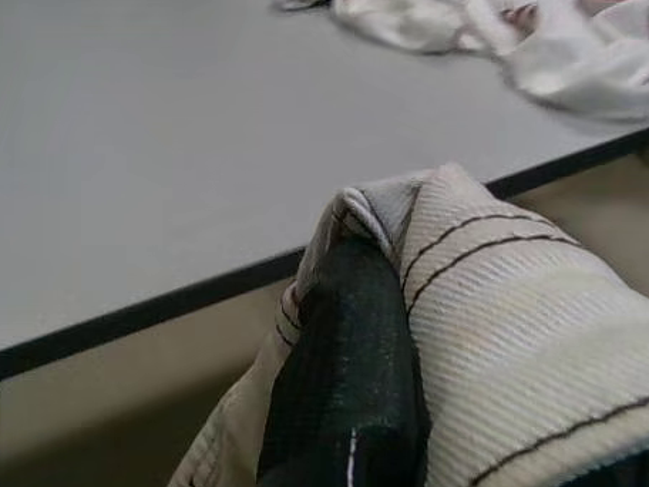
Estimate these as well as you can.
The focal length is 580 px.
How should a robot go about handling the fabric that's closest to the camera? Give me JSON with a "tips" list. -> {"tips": ["Hold the folded fabric firmly but gently so it doesn't slip", "Lift slowly so the cloth doesn't catch on the table edge", "Lay it on a clear part of the tabletop before smoothing out the folds"]}
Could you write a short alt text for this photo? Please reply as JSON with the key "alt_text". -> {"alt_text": "Off-white ribbed fabric with dark stitching bunched around a dark gripper finger, in front of a pale grey table with more white cloth on it."}
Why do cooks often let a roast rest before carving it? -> Resting lets the juices settle back through the meat, so less runs out when it is cut.
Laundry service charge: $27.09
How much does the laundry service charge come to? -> The laundry service charge is $27.09.
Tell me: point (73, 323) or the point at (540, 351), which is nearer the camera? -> The point at (540, 351).
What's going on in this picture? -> A dark gripper finger is pressed into a bunched piece of off-white fabric with dark stitching, beside a pale table with a dark edge and some white cloth at the far side.
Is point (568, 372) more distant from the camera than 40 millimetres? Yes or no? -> Yes.
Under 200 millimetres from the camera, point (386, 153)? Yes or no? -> No.
